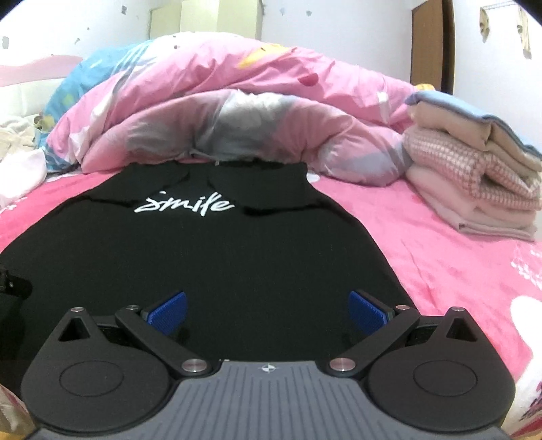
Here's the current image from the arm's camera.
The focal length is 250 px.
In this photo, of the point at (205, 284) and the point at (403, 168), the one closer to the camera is the point at (205, 284).
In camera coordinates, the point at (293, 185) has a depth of 41.2 centimetres.
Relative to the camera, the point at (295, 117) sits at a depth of 47.1 centimetres.
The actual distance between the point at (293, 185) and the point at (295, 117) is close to 16.2 centimetres.
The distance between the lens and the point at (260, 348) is 15.3 centimetres.
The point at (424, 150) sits 41.4 centimetres from the camera.
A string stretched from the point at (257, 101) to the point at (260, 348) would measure 46.4 centimetres.
